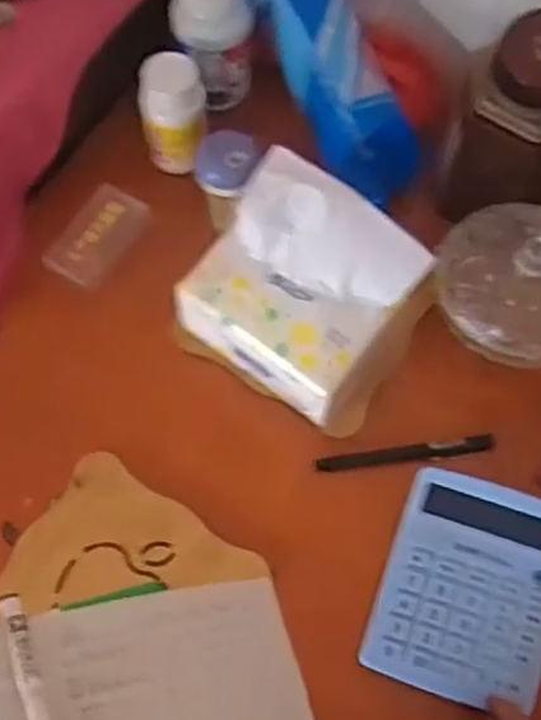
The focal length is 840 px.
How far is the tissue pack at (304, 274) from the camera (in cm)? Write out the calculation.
Edge pixels: (219, 237), (398, 358)
Actual span ≈ 15.1 cm
Span in pixels = √((398 - 219)² + (358 - 237)²) = 216 px
Distance = focal length × actual span / span in pixels = 840 × 15.1 / 216 = 58.7 cm
